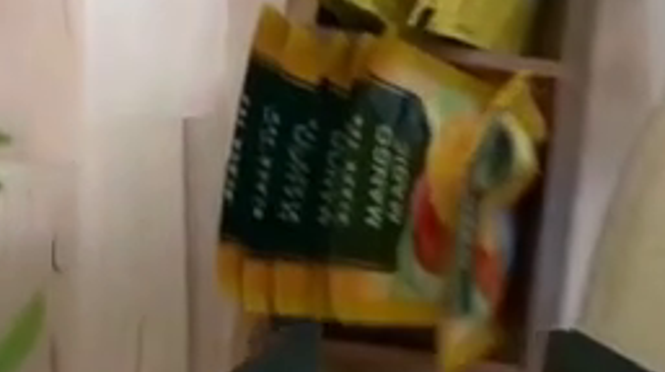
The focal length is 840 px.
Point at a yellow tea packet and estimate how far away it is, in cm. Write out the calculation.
Pixel: (485, 161)
Edges: (438, 358), (503, 87)
Apparent span = sqrt((503 - 438)**2 + (358 - 87)**2) = 279 px
Physical span ~ 6.7 cm
Depth = focal length * physical span / apparent span = 840 * 6.7 / 279 = 20.2 cm
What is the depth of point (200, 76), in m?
0.257
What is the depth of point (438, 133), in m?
0.192
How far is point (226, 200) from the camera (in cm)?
18.5
